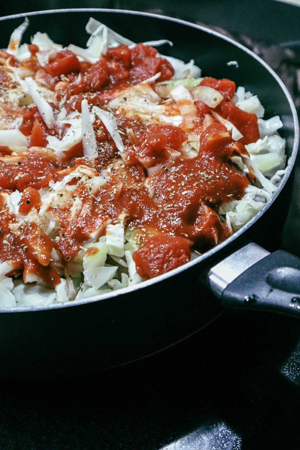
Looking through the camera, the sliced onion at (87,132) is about 34 centimeters away.
